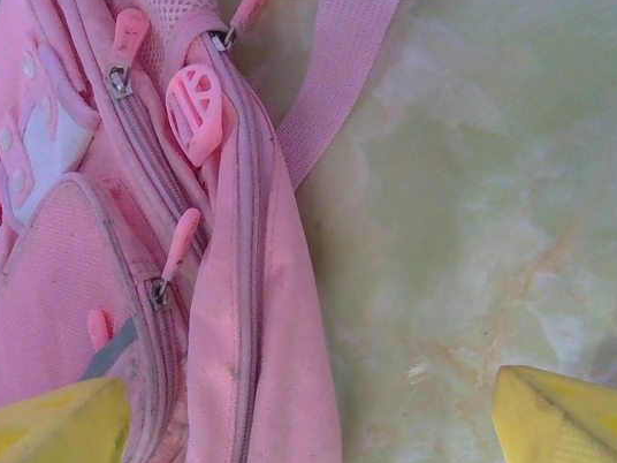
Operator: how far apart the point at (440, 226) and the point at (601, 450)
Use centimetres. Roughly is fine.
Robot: 10
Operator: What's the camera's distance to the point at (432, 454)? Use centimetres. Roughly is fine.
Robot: 17
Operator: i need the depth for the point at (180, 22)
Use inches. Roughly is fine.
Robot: 7
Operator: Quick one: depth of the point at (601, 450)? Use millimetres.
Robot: 62
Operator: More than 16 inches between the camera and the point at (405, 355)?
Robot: no
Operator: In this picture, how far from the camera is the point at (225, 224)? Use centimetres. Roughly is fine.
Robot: 16
